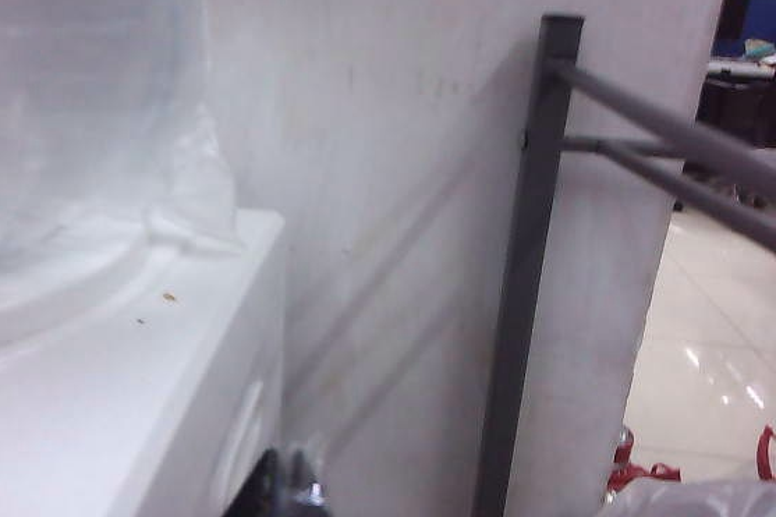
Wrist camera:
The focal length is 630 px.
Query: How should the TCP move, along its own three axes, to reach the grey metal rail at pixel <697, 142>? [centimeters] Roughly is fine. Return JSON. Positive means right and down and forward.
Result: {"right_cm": 11, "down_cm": 0, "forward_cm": 11}
